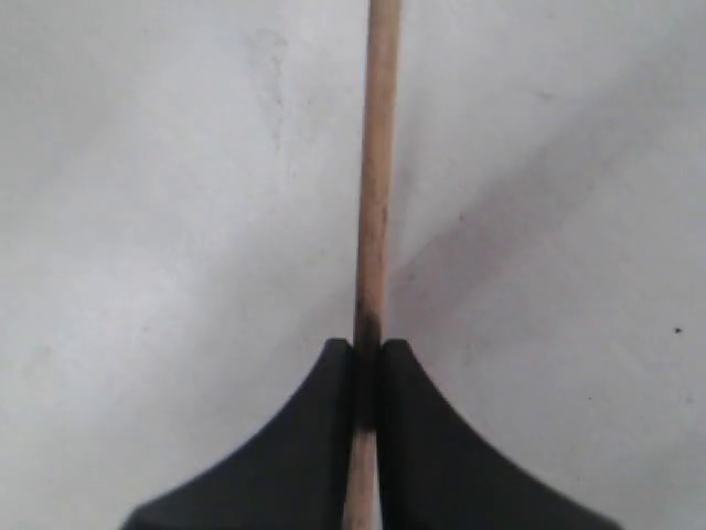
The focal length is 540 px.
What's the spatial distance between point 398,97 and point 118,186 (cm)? About 7.1 cm.
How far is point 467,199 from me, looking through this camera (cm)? About 12.9 cm.
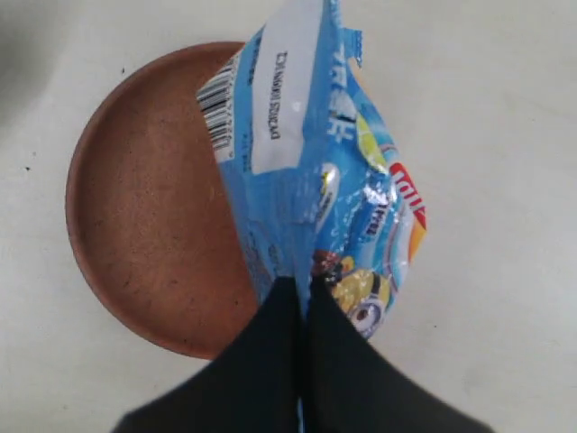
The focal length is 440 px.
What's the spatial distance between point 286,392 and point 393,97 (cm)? About 20.1 cm.
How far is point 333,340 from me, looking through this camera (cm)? About 8.4 cm.
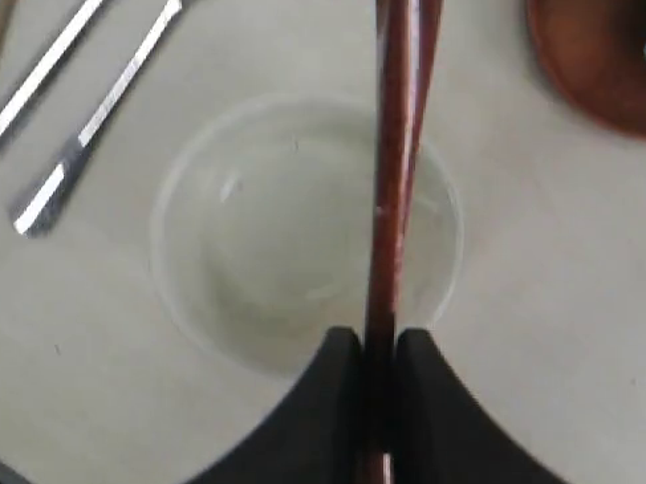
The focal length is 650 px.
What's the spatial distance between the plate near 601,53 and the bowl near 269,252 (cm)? About 19.9 cm.
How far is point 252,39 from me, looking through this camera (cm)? About 31.1 cm.
